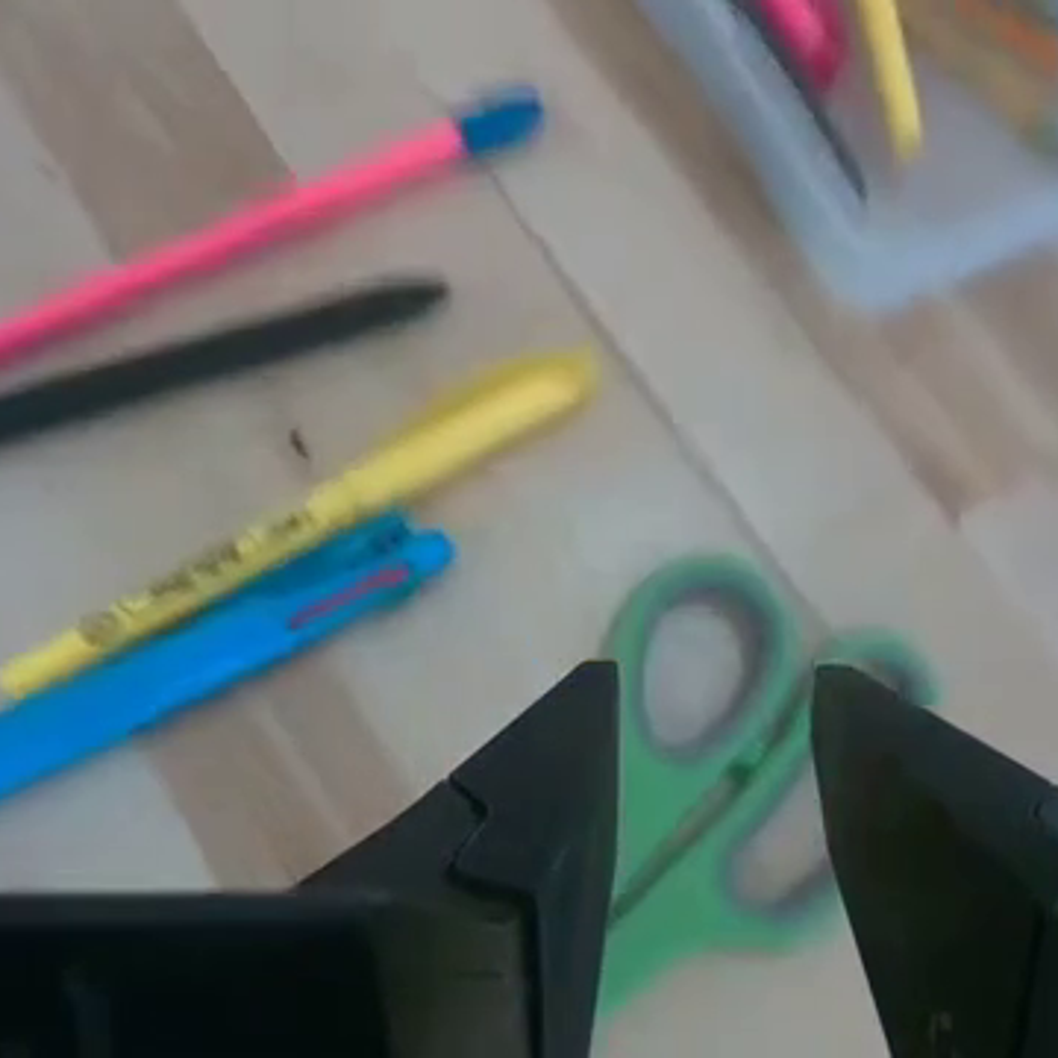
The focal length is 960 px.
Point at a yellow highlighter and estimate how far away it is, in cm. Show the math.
Location: (539, 386)
Edges: (4, 689), (592, 355)
Span in the image = √((592 - 4)² + (689 - 355)²) = 676 px
Physical span ≈ 13.7 cm
Depth = focal length · physical span / span in the image = 960 · 13.7 / 676 = 19.5 cm
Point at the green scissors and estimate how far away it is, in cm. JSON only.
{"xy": [706, 789], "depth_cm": 19.2}
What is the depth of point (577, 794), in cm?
7.4
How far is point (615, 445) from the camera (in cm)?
22.4
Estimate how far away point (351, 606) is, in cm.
19.2
